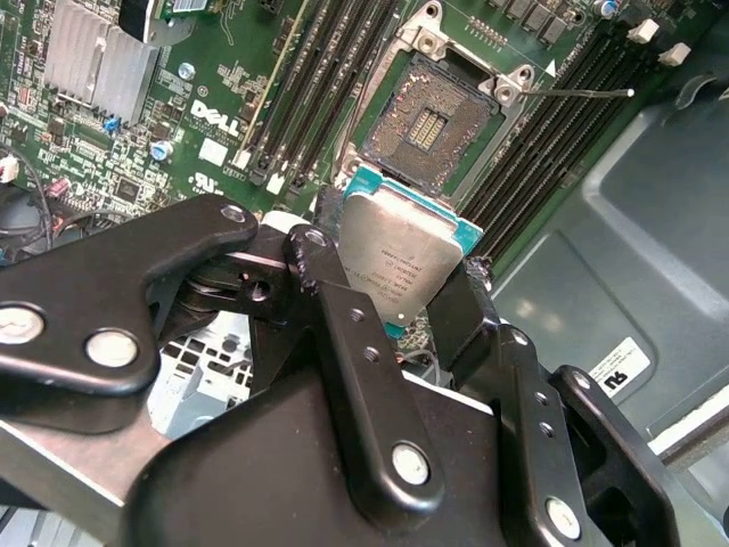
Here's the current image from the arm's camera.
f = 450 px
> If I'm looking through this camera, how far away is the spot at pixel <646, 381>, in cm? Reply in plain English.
Relative to the camera, the spot at pixel <646, 381> sits at a depth of 16.5 centimeters.
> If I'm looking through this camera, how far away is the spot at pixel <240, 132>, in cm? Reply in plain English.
The depth of the spot at pixel <240, 132> is 24.1 centimeters.
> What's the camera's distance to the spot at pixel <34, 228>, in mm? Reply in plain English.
The range from the camera to the spot at pixel <34, 228> is 263 millimeters.
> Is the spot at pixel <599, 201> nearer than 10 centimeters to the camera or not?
No
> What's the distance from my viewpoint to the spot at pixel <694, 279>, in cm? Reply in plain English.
The camera is separated from the spot at pixel <694, 279> by 16.8 centimeters.
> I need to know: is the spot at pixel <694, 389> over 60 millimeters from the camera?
Yes
